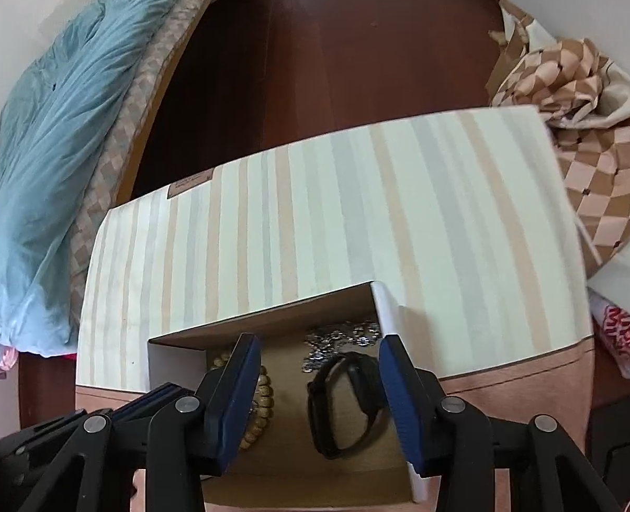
Is the spot at (203, 369) more in the foreground than the spot at (86, 253)? Answer yes or no.
Yes
Is the spot at (93, 362) more in the foreground than the spot at (334, 242)? Answer yes or no.
No
Is the spot at (53, 145) more in the foreground than the spot at (351, 369)? Answer yes or no.
No
How far away does the spot at (353, 192) sit from the point where this was shot, in cm?
27.1 cm
Estimate how far the spot at (351, 369) lies from the spot at (93, 362) in the physical scene. In cm, please.
36.3 cm
What is the direct line distance between the spot at (53, 145) and the spot at (353, 192), in cm?
55.5 cm
